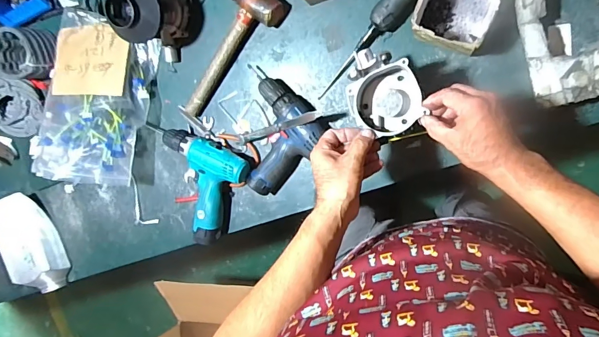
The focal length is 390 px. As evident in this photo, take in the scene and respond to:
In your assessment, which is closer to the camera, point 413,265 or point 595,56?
point 413,265

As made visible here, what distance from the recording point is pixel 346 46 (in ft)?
2.34

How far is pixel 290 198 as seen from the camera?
783 mm

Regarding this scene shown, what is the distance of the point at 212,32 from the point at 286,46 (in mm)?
148

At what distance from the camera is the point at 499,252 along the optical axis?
1.169 feet

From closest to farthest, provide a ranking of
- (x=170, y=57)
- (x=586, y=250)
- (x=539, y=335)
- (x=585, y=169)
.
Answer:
(x=539, y=335) → (x=586, y=250) → (x=170, y=57) → (x=585, y=169)

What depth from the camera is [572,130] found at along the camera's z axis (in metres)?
1.18

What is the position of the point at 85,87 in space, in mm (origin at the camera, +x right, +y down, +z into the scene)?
(-409, -156, 799)

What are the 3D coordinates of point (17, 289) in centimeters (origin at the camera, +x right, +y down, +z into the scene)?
(-69.4, 29.9, 103.3)

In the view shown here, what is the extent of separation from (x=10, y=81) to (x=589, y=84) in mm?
1114

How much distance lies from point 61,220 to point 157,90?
390 millimetres

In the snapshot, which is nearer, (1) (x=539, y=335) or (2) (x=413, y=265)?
(1) (x=539, y=335)

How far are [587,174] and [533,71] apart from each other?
2.970ft

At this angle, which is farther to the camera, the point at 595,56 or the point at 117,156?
the point at 117,156

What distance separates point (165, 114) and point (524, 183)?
27.66 inches

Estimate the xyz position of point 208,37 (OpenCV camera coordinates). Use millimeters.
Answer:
(-174, -254, 782)

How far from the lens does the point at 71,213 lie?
950mm

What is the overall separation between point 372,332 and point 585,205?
267 mm

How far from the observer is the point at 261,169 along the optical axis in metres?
0.75

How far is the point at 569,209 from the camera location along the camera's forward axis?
37.5cm

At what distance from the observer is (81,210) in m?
0.94

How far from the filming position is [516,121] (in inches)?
46.54

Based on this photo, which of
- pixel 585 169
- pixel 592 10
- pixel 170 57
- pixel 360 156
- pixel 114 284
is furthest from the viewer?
pixel 114 284
